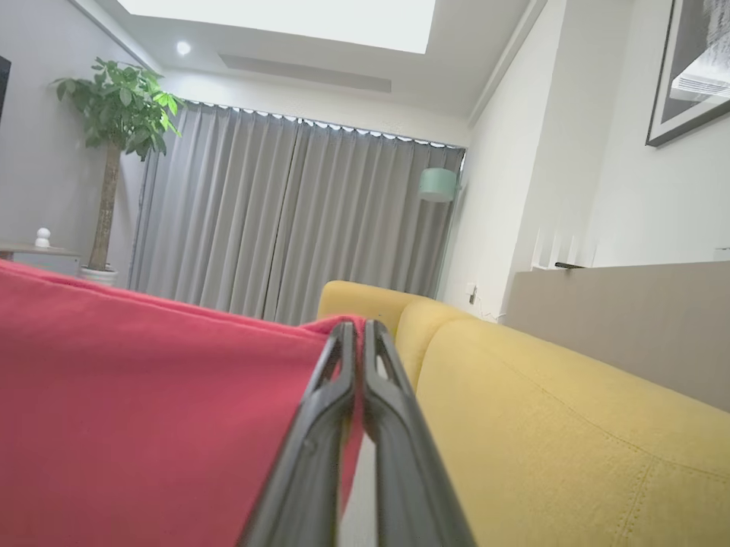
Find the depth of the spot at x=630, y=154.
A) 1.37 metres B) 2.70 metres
A
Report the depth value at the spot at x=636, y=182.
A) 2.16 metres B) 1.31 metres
B
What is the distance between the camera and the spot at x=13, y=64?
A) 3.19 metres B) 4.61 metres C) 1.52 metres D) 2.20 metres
D
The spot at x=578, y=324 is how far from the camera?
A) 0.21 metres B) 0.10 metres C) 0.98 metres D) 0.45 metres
C
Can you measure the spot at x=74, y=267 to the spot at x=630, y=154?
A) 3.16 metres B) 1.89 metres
A
